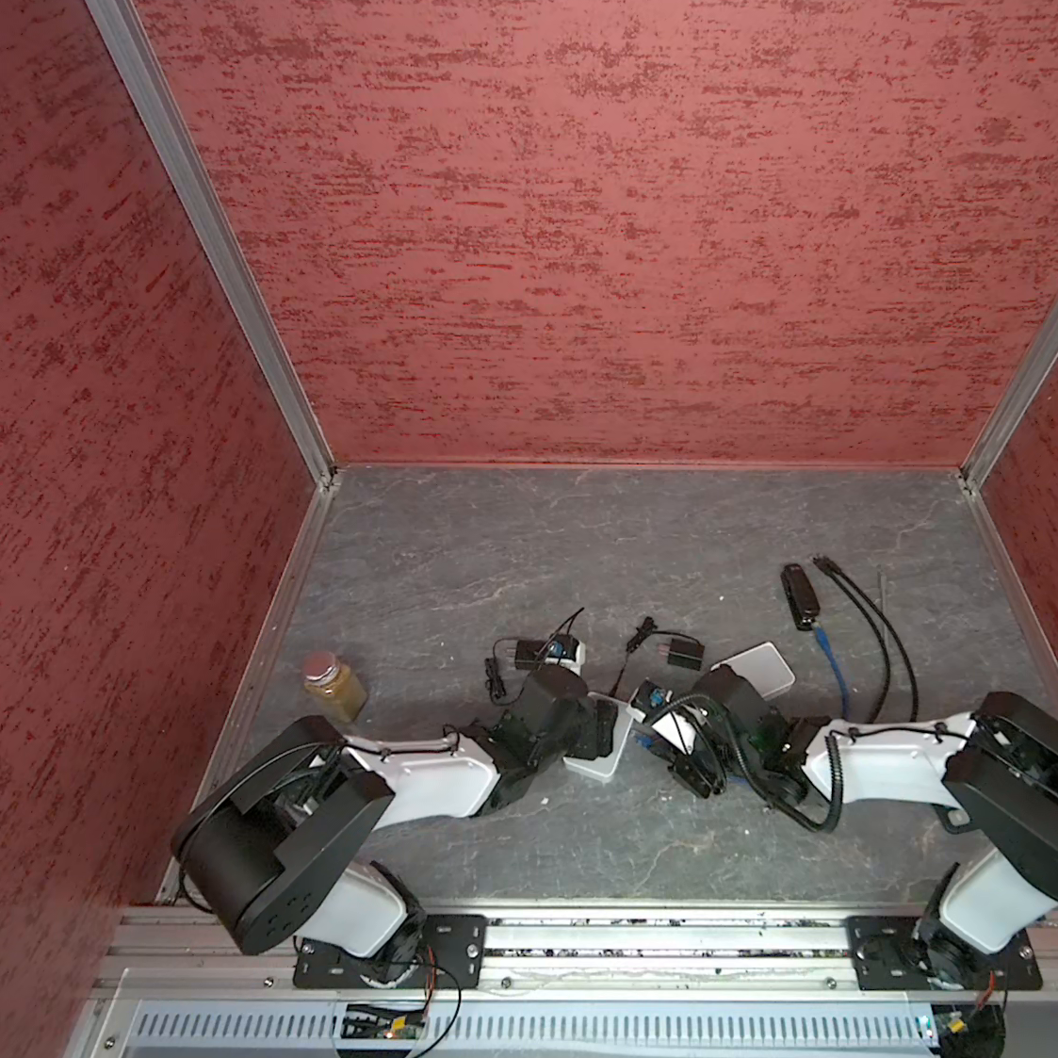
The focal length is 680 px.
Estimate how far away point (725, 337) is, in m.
1.058
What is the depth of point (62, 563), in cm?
68.7
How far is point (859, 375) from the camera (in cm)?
111.9
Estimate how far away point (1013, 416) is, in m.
1.166
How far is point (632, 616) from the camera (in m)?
1.041
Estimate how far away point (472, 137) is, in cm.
83.4
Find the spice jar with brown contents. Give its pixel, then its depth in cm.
(337, 686), 86.6 cm
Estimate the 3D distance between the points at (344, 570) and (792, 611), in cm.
71.4
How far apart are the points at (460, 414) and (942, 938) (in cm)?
98.7
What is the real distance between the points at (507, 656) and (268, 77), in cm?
77.2
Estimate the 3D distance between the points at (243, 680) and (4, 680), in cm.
40.5
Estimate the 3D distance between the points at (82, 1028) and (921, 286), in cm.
136.2
